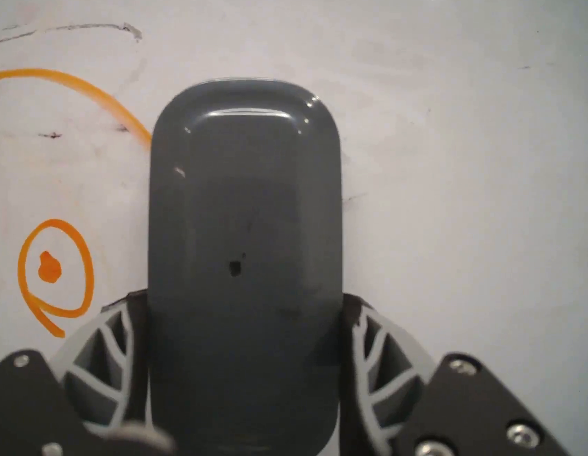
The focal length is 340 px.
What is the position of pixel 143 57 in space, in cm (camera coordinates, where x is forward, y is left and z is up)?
(11.7, 5.7, 6.6)

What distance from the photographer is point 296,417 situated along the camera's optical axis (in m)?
0.107

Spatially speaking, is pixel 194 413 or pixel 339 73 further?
pixel 339 73

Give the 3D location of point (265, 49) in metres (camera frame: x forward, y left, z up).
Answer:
(0.122, 0.009, 0.068)

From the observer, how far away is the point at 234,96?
0.104 m

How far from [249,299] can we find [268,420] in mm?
40

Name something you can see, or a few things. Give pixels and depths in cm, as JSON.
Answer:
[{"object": "dark grey eraser", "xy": [243, 257], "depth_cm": 10.2}]

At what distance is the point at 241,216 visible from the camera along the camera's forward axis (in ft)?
0.333

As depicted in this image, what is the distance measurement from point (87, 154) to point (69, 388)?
8.6 centimetres

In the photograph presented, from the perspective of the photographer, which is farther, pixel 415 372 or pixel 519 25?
pixel 519 25

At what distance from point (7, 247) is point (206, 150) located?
0.094 meters

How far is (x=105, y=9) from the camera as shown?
4.53 inches

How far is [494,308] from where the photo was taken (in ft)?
0.436

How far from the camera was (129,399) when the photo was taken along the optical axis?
2.73 inches

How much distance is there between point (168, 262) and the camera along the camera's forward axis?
0.326 ft

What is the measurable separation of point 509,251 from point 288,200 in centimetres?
9.2

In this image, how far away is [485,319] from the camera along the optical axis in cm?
13.3

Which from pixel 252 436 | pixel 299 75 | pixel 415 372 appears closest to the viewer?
pixel 415 372
